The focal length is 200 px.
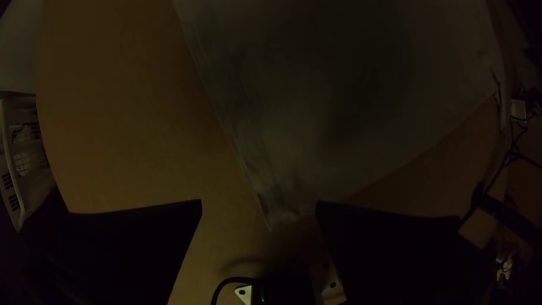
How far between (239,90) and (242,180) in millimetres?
71

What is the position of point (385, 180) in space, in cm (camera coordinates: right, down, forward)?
(12.0, 2.4, 15.5)

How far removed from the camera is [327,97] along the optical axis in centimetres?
14.2

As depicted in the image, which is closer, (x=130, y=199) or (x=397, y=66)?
(x=397, y=66)

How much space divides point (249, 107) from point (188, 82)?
5.4 cm

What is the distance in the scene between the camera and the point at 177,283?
0.610 feet

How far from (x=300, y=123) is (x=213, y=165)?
0.076 metres

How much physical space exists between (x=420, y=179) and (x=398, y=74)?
4.43 inches

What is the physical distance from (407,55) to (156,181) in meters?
0.268

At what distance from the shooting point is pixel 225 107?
0.145 metres

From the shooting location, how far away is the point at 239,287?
0.182 meters

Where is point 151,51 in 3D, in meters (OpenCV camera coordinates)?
(-0.094, -0.091, 0.135)

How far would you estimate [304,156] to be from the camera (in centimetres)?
15.2

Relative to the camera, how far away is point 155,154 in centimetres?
15.4

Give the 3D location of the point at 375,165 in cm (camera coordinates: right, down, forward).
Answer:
(10.5, 0.9, 15.2)

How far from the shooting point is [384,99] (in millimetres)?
140

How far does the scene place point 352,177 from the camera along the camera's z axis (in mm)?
155

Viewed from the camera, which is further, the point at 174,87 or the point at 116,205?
the point at 116,205

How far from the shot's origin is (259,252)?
0.171 metres

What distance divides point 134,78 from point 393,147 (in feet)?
0.802

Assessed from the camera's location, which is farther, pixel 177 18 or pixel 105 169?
pixel 105 169
